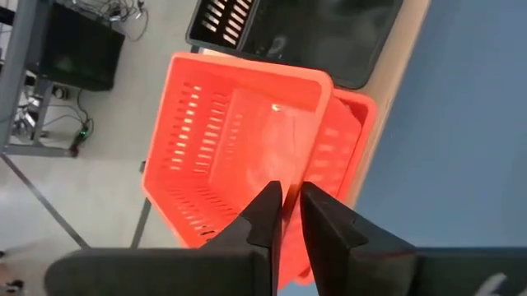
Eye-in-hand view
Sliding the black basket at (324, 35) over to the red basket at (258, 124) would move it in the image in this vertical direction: down.
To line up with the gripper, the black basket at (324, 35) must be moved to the left in this image.
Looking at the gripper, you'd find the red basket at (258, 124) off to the left in this shot.
